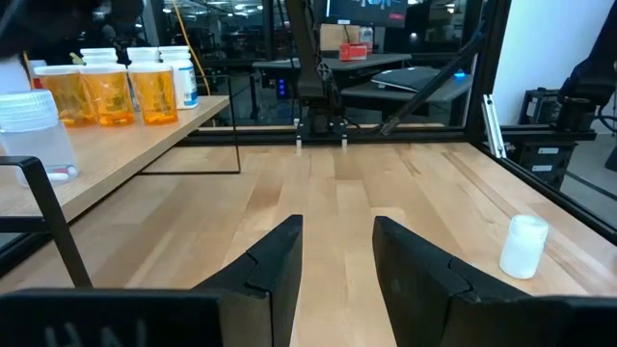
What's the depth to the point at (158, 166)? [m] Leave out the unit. 0.636
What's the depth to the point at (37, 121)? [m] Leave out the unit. 0.234
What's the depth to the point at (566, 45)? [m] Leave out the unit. 2.306
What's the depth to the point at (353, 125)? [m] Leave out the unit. 0.773
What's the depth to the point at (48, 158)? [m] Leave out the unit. 0.232
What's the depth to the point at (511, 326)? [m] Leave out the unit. 0.042
